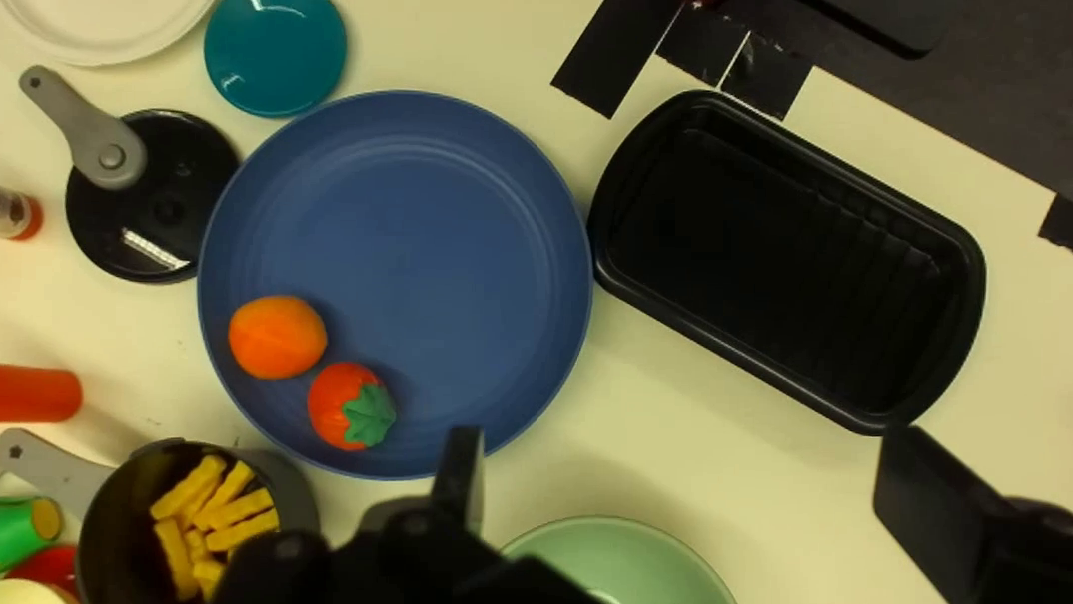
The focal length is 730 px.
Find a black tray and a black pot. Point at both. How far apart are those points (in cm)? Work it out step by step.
Black tray: pixel (787, 261), depth ~ 49.9 cm
Black pot: pixel (297, 495), depth ~ 46.1 cm
Gap across the image ~ 35.6 cm
Depth gap = 49.9 - 46.1 = 3.8 cm
Distance = sqrt(gap across the image**2 + depth gap**2) = sqrt(35.6**2 + 3.8**2) = 35.8 cm
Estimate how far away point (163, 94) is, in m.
0.511
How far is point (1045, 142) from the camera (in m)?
1.240
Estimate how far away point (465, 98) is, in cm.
51.8
